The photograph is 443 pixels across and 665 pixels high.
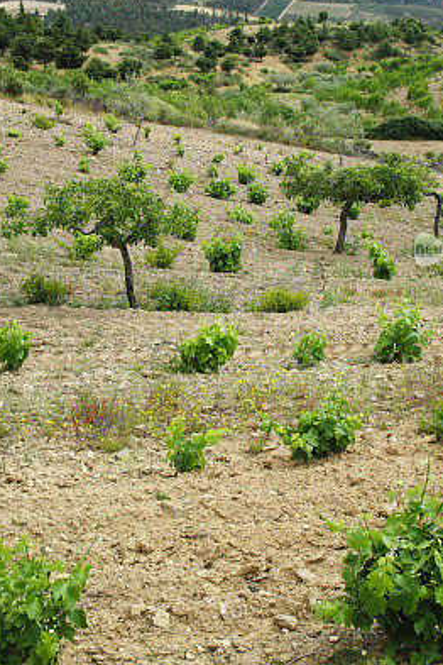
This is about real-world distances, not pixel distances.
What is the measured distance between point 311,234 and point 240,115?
25283 mm

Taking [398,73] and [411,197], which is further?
[398,73]

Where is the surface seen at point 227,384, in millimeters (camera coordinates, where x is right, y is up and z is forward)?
(83, -691, 10559)

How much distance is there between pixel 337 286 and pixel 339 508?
12333 mm

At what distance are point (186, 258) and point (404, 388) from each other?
37.7ft

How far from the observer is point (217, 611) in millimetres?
5493

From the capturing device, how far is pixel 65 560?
6.02 metres

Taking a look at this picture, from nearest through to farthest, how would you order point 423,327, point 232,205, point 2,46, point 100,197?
point 423,327 < point 100,197 < point 232,205 < point 2,46

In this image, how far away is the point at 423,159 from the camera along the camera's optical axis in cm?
4336

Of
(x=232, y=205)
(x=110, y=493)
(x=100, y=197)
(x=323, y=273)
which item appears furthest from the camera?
(x=232, y=205)

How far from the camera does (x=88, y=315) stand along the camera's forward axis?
14.5 meters

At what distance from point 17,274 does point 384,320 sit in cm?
892

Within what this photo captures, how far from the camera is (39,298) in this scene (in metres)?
15.0

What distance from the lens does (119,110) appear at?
39042mm

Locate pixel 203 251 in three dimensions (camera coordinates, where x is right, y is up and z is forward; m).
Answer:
(-0.47, 2.20, 20.03)

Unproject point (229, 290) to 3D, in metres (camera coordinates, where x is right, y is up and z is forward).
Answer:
(0.18, 1.03, 17.67)

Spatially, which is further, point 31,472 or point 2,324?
point 2,324

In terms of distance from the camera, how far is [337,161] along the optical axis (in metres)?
39.5

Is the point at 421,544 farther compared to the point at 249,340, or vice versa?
the point at 249,340

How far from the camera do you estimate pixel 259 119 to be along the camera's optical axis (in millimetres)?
48026

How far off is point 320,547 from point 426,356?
5.56 metres

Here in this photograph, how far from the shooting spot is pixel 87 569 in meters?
4.75

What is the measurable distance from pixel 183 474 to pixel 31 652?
3231 millimetres
